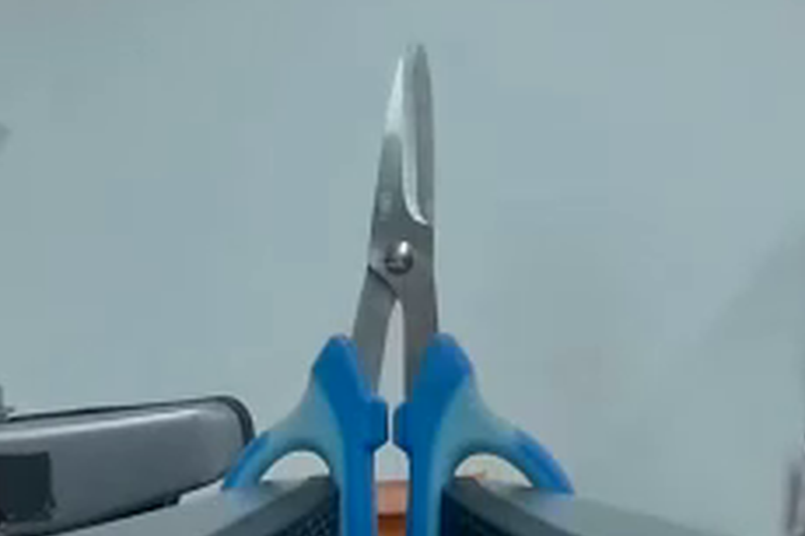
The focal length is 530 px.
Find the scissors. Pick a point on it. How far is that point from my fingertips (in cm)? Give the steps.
Where the fingertips would meet: at (359, 471), depth ≈ 10.7 cm
Scissors: at (442, 425), depth ≈ 10.4 cm
Ahead = object depth - fingertip depth = 10.4 - 10.7 = -0.3 cm
Right of the fingertips ≈ 1.7 cm
Down from the fingertips ≈ -1.1 cm
Straight-line distance = √(ahead² + right² + down²) = √((-0.3)² + 1.7² + (-1.1)²) = 2.0 cm
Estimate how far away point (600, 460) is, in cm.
100.5
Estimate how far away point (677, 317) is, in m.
1.052
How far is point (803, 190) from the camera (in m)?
1.090
